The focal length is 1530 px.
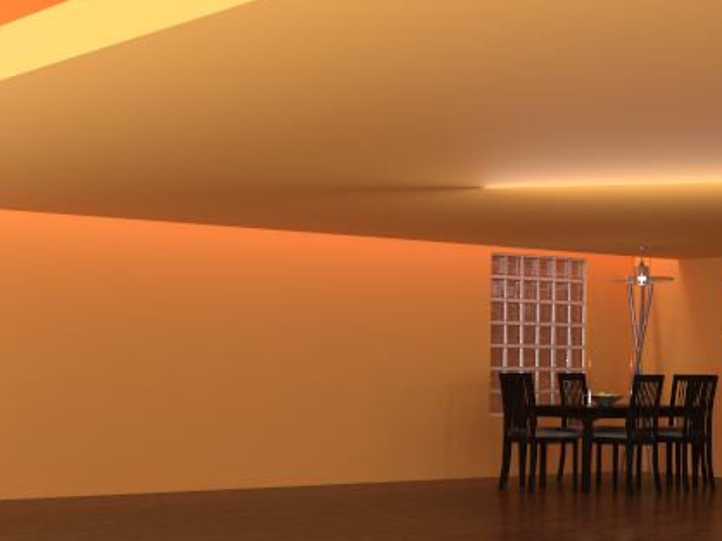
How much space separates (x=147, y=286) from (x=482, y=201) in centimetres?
256

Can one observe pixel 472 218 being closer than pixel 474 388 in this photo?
Yes

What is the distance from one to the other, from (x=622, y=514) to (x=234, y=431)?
269 cm

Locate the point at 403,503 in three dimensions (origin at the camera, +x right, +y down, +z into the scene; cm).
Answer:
(26, 142, 934)

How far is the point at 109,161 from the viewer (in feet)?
21.8

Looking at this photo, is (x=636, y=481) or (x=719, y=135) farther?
(x=636, y=481)

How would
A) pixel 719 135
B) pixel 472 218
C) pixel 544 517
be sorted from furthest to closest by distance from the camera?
pixel 472 218 → pixel 544 517 → pixel 719 135

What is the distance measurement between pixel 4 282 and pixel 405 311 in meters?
3.29

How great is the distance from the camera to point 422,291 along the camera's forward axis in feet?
37.5

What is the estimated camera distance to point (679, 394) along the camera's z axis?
1174cm

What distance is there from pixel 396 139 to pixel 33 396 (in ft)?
13.2

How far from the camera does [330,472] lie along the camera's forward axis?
10.8 metres

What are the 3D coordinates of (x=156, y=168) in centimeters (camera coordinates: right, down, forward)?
(-92, -46, 689)

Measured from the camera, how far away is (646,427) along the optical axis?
11467 mm

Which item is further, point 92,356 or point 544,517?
point 92,356

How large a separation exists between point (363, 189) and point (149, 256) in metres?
2.54

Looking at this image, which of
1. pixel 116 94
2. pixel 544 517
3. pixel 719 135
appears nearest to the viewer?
pixel 116 94

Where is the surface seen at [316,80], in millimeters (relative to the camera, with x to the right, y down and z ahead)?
(-140, -586, 4810)

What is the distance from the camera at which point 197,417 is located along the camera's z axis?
32.9 feet

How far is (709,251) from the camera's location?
1180cm

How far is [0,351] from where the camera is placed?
29.9 ft

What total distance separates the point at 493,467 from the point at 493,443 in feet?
0.61

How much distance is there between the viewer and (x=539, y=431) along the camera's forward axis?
34.3 ft
